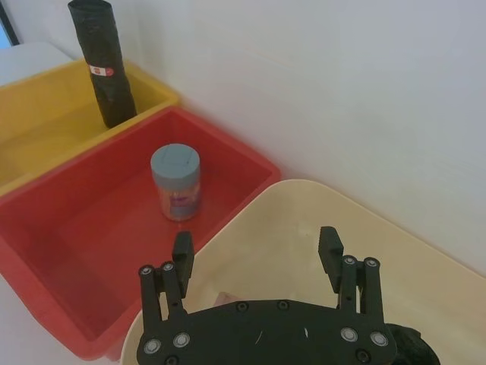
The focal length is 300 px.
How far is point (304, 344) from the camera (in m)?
0.10
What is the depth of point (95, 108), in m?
0.47
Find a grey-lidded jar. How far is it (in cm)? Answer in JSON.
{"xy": [175, 163], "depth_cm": 29.8}
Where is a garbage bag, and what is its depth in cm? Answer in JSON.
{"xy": [93, 18], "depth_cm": 32.4}
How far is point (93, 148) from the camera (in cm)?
32.0
